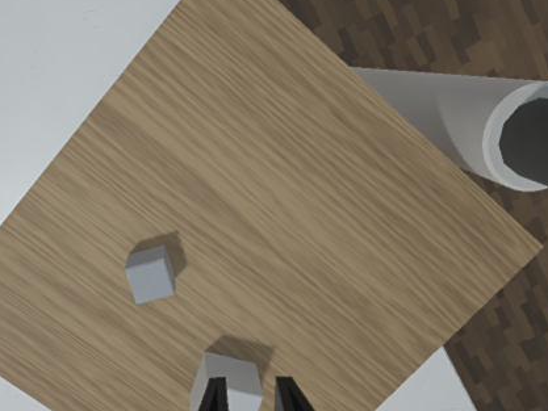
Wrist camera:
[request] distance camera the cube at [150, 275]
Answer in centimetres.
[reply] 41.1
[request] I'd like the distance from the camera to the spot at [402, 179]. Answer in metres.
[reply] 0.461
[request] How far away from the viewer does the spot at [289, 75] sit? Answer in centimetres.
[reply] 41.8
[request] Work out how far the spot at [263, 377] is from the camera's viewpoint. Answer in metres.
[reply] 0.494
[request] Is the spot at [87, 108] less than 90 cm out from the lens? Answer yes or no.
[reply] yes
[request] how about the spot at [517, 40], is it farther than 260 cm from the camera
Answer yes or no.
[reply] no
